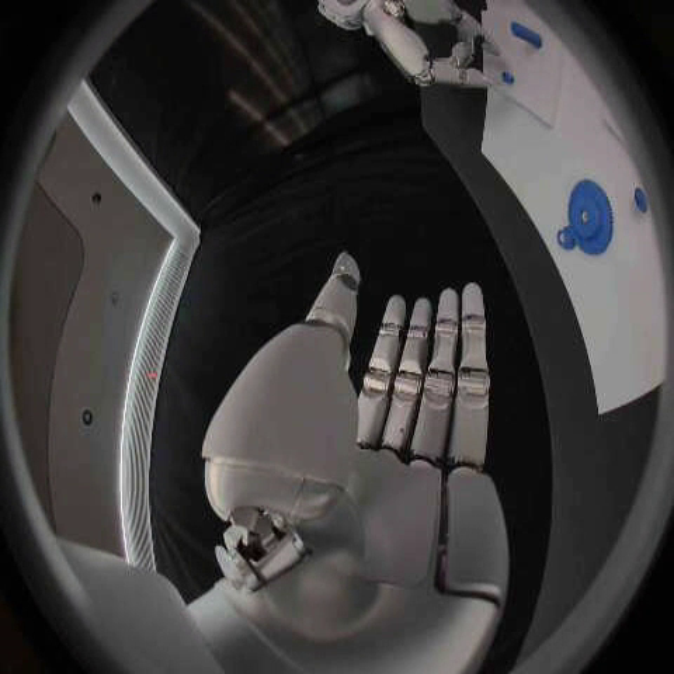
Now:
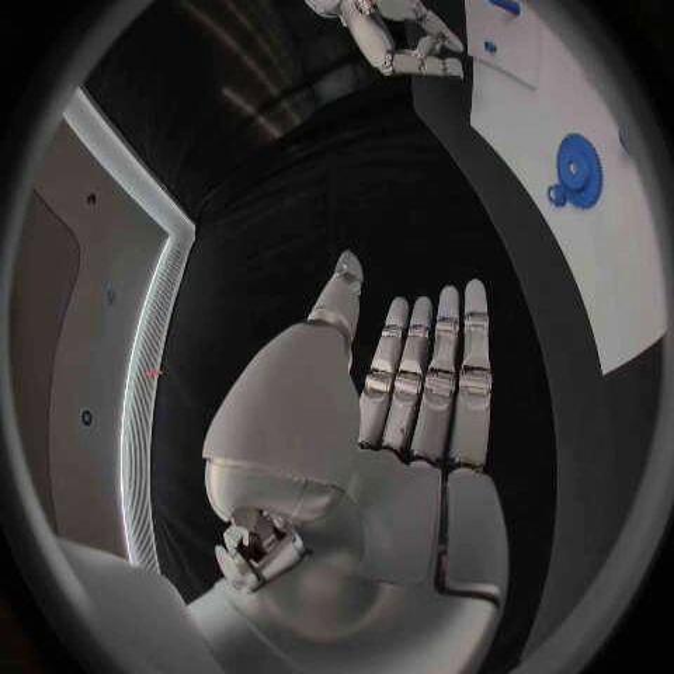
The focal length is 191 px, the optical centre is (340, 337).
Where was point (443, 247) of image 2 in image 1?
[445, 262]
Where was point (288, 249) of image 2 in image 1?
[293, 257]
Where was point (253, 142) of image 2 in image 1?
[260, 149]
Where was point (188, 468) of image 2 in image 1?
[188, 471]
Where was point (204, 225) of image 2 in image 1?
[208, 229]
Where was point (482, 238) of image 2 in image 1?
[484, 252]
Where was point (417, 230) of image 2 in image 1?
[421, 244]
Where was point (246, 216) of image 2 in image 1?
[251, 223]
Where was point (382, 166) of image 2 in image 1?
[387, 178]
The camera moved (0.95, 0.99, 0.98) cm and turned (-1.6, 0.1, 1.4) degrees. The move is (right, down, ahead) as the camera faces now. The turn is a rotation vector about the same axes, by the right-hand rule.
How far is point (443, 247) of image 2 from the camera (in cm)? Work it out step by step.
In image 1: (445, 262)
Lens distortion: too large to triangulate
Estimated depth ≈ 58.7 cm
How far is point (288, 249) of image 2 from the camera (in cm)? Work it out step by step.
In image 1: (293, 257)
Lens distortion: too large to triangulate
Estimated depth ≈ 82.3 cm
